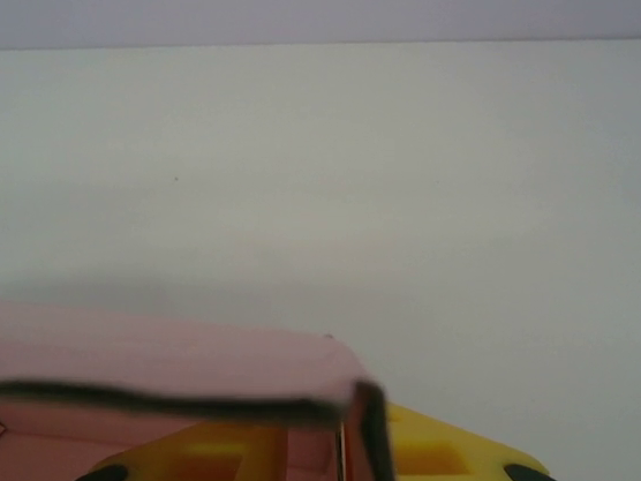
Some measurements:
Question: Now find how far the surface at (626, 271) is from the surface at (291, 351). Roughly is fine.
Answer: 189 mm

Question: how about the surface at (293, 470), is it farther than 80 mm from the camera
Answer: Yes

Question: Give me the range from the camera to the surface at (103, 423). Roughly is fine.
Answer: 177 mm

